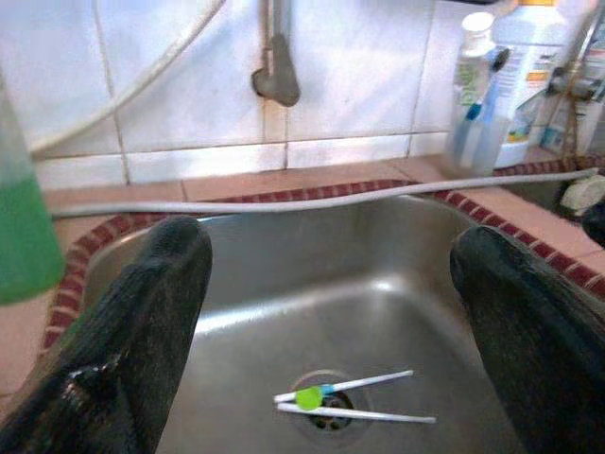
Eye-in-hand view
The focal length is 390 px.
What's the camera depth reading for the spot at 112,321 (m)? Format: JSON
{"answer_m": 0.06}
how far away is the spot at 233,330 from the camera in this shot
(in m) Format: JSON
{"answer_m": 0.46}
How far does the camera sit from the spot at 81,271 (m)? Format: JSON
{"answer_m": 0.31}
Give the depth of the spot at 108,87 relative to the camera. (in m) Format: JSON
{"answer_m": 0.39}
